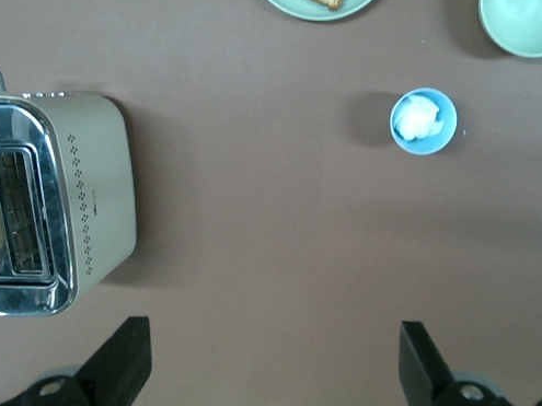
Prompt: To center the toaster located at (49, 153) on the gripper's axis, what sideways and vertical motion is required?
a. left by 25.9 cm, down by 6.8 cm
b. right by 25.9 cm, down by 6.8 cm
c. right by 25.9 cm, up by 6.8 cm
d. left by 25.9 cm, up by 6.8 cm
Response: d. left by 25.9 cm, up by 6.8 cm

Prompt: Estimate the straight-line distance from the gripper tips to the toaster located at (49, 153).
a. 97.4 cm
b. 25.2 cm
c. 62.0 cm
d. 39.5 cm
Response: d. 39.5 cm

